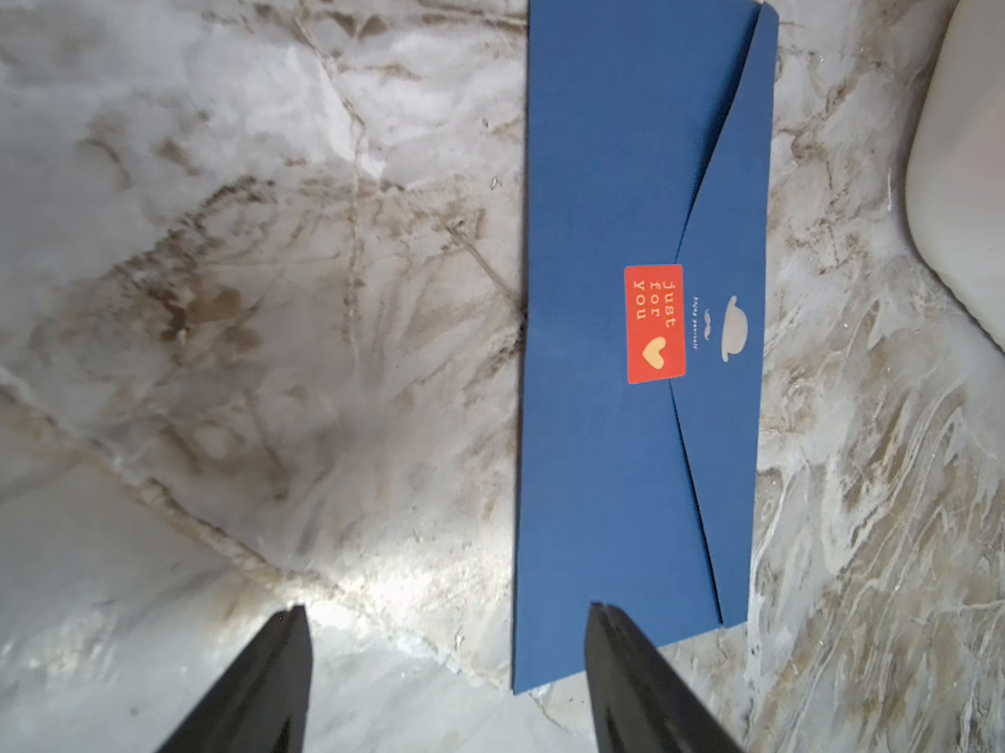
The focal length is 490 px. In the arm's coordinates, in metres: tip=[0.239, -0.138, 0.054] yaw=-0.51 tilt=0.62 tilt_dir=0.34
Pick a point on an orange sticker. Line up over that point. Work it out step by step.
Orange sticker: pixel (654, 324)
Going straight down, the gripper lands at: (382, 546)
Gap right in the image ≈ 0.096 m
Gap up in the image ≈ 0.057 m
Image right, in the arm's axes = (cos(yaw), sin(yaw)) = (cos(-0.51), sin(-0.51)) = (0.873, -0.488)
Image up, in the arm's axes = (-sin(yaw), cos(yaw)) = (0.488, 0.873)
Move = gap right × image right + gap up × image up = 0.096 × (0.873, -0.488) + 0.057 × (0.488, 0.873) = (0.112, 0.003) m
Target = tip + move = (0.239, -0.138) + (0.112, 0.003) = (0.351, -0.135) m
Distance to move = √(0.112² + 0.003²) = 0.112 m
Already lined up (within 0.02 m)? 0.112 ≥ 0.02, so no
